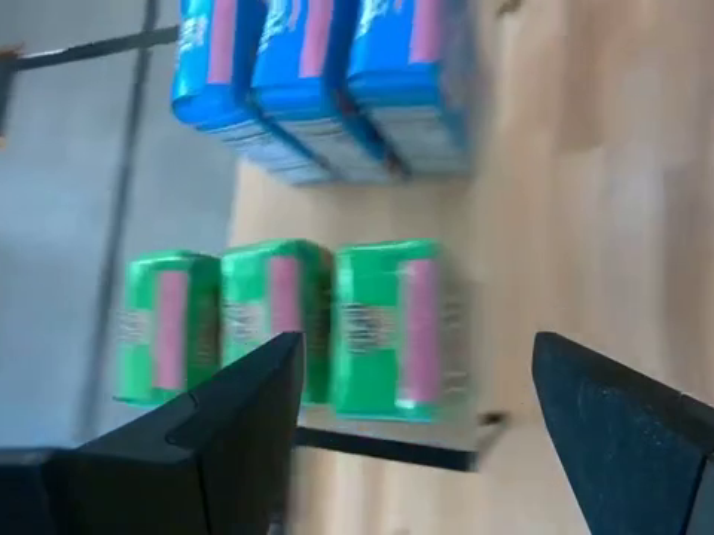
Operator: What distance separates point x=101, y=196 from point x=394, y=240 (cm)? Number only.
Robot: 193.8
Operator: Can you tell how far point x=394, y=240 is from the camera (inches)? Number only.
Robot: 12.6
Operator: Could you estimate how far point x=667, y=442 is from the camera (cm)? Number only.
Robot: 6.2
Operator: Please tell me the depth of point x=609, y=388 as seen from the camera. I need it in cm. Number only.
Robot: 7.5
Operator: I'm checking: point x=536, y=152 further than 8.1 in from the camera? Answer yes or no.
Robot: yes
